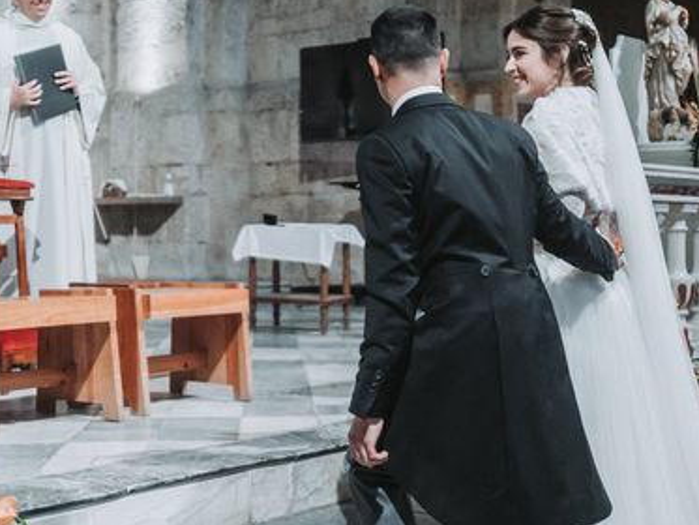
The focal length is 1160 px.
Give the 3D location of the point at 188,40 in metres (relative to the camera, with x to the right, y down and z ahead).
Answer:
(-1.56, -2.16, 11.22)

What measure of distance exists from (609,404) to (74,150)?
10.1 feet

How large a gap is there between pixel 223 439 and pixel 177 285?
843 millimetres

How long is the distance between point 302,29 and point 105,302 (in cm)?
750

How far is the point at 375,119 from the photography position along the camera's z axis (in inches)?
398

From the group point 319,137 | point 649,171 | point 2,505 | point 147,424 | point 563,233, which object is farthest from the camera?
point 319,137

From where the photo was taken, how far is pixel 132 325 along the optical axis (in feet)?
14.0

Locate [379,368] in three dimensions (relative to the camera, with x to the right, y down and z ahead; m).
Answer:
(0.07, 0.24, 2.65)

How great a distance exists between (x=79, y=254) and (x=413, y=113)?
119 inches

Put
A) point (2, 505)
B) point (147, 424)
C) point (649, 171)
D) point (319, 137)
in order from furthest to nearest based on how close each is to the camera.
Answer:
point (319, 137)
point (649, 171)
point (147, 424)
point (2, 505)

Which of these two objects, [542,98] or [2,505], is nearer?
[2,505]

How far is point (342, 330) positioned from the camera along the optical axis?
7944 mm

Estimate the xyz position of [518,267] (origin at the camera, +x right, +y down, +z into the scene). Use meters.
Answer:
(0.40, 0.01, 2.76)

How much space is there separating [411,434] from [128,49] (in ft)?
30.6

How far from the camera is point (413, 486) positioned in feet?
8.88

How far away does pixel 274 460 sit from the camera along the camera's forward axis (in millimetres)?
3574

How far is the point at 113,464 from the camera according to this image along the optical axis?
337cm

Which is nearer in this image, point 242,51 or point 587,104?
point 587,104

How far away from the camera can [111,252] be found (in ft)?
37.6

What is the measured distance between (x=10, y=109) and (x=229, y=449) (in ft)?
7.72

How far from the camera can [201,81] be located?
11340mm

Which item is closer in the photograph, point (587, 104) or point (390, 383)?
point (390, 383)

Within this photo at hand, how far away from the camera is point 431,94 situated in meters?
2.77
